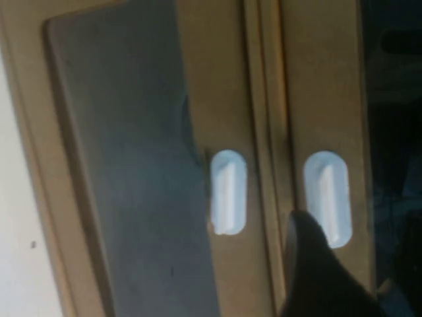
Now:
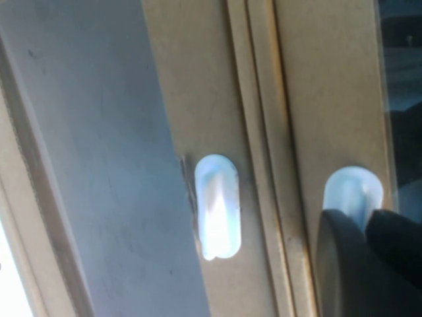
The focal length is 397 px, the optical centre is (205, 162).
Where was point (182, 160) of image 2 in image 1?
[202, 153]
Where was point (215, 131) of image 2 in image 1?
[230, 132]
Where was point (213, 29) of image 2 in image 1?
[232, 52]
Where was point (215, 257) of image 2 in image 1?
[223, 234]
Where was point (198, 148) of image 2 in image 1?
[215, 145]
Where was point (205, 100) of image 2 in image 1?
[223, 107]
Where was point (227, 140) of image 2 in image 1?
[239, 139]
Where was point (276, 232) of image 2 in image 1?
[274, 213]
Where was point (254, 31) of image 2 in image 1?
[264, 55]
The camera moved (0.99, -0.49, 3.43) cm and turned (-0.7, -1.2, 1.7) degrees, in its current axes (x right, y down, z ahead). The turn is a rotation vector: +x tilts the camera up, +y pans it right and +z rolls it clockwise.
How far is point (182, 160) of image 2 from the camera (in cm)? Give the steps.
Match in image 1: (202, 153)
Lens distortion: small
Corrected for the turn = (202, 153) rotated by (0.7, 1.2, -1.7) degrees = (210, 148)
Shift in x = 210 − 182 = 28 px
Pixels from centre = 210 − 205 = 5 px
Depth = (focal length × move right − pixels from centre × move ahead) / shift = (397 × 0.99 − 5 × 3.43) / 28 = (393.03 − 17.15) / 28 = 375.88 / 28 = 13.4 cm
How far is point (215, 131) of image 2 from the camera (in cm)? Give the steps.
Match in image 1: (230, 132)
Lens distortion: small
Corrected for the turn = (230, 132) rotated by (0.7, 1.2, -1.7) degrees = (237, 126)
Shift in x = 237 − 215 = 22 px
Pixels from centre = 237 − 205 = 32 px
Depth = (focal length × move right − pixels from centre × move ahead) / shift = (397 × 0.99 − 32 × 3.43) / 22 = (393.03 − 109.76) / 22 = 283.27 / 22 = 12.9 cm
